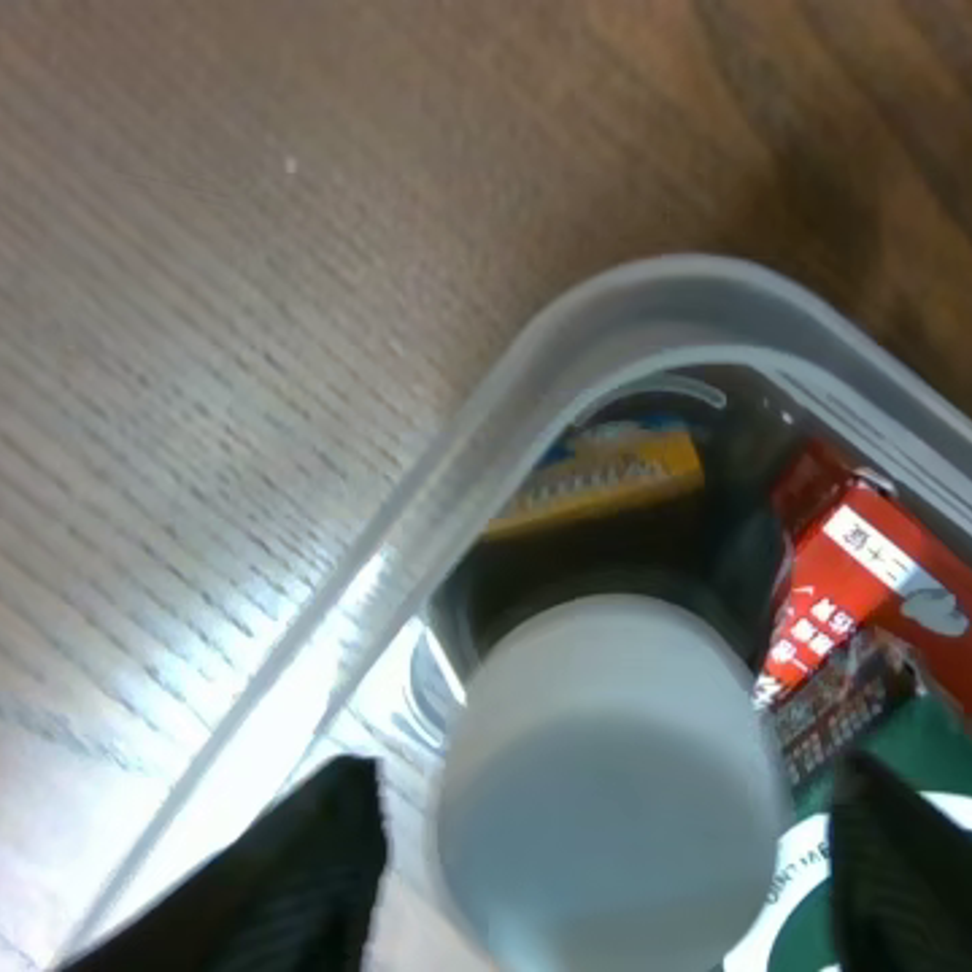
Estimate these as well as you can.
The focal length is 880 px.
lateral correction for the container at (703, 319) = right
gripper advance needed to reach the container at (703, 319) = 10 cm
